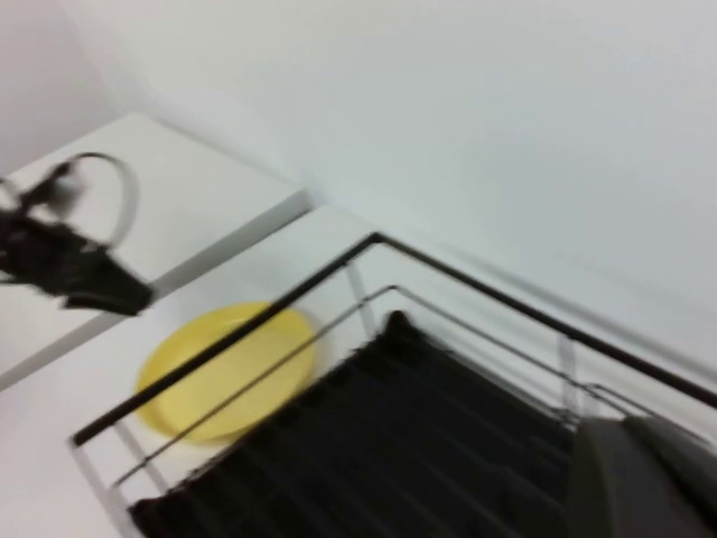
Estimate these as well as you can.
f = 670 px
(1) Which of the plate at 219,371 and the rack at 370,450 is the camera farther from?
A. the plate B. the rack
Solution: A
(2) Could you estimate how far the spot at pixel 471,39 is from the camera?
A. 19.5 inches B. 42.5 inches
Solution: A
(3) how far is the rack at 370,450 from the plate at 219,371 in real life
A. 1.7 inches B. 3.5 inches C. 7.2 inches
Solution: C
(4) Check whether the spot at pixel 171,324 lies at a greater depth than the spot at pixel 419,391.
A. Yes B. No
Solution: A
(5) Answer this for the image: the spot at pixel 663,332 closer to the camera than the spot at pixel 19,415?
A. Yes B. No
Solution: A
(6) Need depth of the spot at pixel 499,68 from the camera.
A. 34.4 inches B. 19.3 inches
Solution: B
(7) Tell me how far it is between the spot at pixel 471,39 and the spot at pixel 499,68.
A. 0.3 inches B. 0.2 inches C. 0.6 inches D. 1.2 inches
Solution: D
